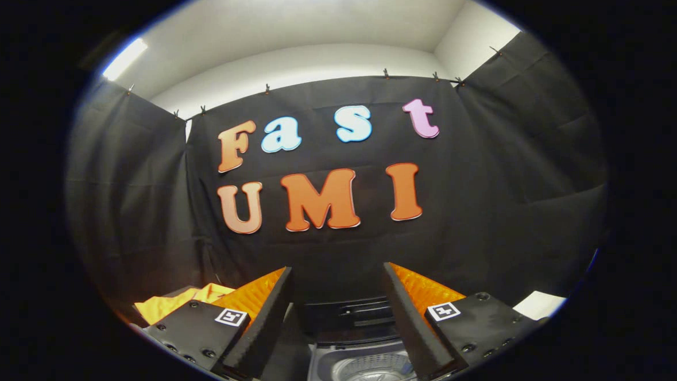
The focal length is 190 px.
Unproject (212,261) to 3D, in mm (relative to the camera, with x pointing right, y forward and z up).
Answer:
(-828, 921, -540)

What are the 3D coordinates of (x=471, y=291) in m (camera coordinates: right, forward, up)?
(0.904, 0.807, -0.788)

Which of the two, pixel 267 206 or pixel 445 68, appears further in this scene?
pixel 445 68

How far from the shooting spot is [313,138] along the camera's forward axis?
3.207 feet

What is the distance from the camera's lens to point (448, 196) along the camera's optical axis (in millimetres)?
918

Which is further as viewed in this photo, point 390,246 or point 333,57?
point 333,57

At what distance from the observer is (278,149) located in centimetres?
97.5

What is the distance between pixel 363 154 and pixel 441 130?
22.15 inches

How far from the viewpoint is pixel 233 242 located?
936 mm

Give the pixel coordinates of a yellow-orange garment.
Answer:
(179, 301)

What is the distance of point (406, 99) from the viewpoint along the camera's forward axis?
1014 mm

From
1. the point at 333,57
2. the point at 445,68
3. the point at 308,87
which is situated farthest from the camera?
the point at 445,68

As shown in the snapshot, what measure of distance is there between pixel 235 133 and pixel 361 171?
0.83m

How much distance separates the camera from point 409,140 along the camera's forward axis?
967mm

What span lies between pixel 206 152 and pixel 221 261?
2.710 ft

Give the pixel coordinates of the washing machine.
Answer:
(360, 360)

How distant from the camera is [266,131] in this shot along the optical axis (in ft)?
3.26

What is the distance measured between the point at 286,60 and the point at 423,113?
1.24 m

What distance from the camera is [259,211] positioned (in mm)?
934

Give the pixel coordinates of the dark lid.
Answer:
(348, 314)
